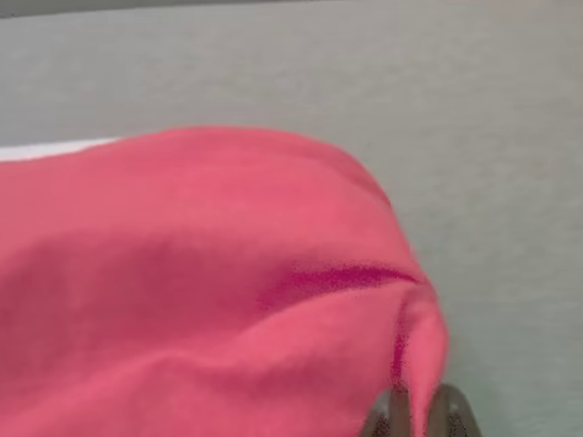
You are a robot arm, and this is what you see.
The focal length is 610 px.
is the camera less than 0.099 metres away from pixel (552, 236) no
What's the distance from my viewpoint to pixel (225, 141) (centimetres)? Roughly 18.7 centimetres from the viewpoint.
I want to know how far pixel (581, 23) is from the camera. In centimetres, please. 28.6 centimetres, roughly.
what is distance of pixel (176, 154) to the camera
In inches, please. It's roughly 7.4 inches from the lens.
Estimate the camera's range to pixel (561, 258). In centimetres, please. 18.7 centimetres or so.
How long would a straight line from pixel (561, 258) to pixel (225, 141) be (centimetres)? Around 10.9 centimetres.
